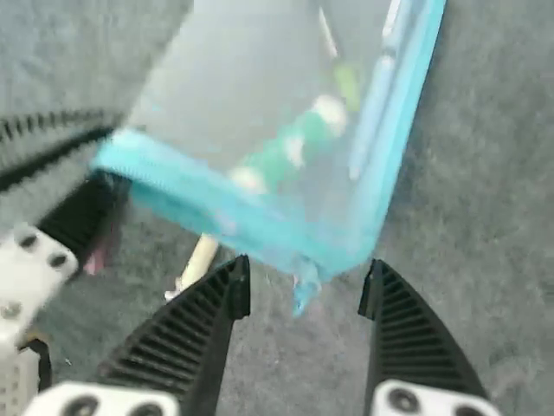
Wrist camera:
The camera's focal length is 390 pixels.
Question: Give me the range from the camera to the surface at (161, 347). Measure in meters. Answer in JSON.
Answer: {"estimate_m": 0.089}

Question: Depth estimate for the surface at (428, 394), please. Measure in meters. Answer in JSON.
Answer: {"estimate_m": 0.075}

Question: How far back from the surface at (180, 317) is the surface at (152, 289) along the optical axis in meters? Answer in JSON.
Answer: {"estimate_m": 0.157}

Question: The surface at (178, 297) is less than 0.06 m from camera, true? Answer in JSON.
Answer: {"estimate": false}

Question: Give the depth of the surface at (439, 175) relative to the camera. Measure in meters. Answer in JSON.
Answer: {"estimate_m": 0.252}

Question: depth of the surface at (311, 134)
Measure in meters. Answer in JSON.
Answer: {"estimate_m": 0.239}

